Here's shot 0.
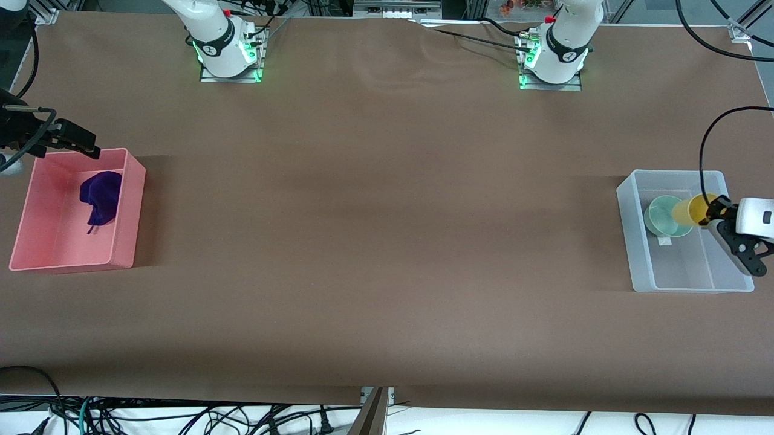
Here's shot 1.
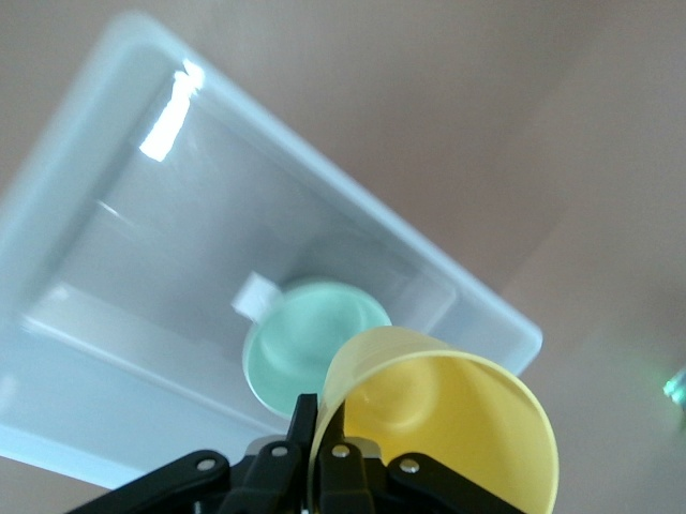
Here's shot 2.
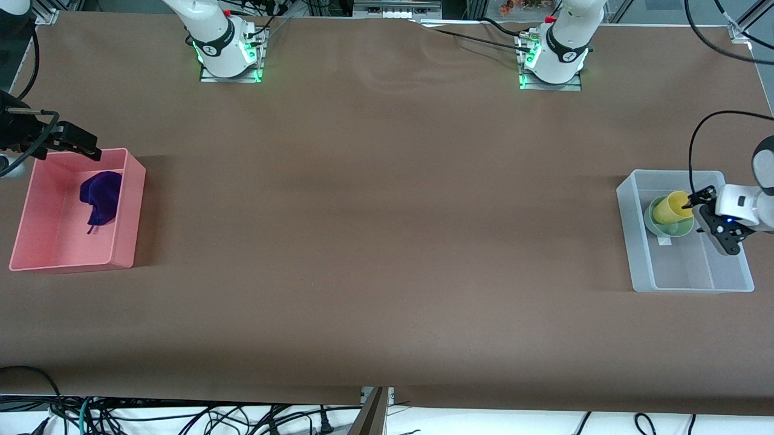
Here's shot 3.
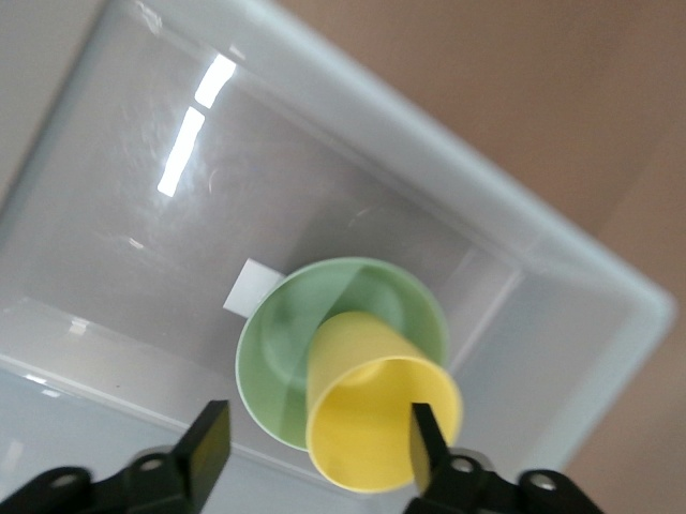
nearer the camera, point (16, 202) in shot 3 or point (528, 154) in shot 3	Point (16, 202) in shot 3.
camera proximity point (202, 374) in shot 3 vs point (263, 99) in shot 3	Point (263, 99) in shot 3.
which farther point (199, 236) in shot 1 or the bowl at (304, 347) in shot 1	The bowl at (304, 347) in shot 1.
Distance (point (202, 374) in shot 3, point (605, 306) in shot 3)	247 millimetres.
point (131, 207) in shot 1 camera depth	301 millimetres.
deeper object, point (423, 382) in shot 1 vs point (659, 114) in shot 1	Point (659, 114) in shot 1.
